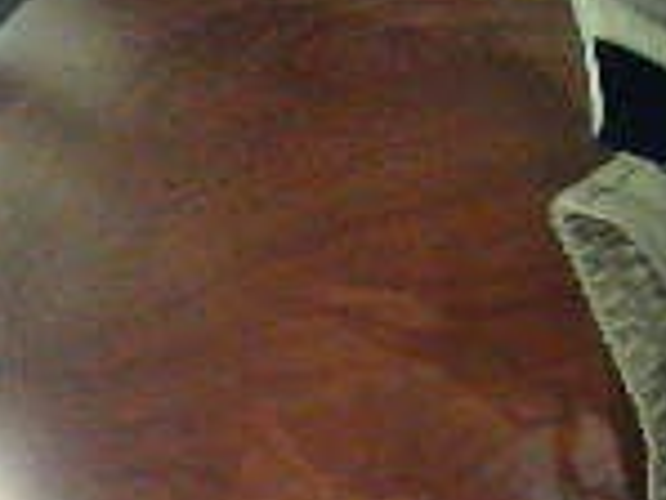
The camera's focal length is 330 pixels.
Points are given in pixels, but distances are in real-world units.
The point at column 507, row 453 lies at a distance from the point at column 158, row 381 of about 12.5 cm.
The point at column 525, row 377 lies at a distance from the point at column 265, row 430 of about 8.7 cm.
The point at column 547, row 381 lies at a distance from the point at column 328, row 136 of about 10.4 cm.
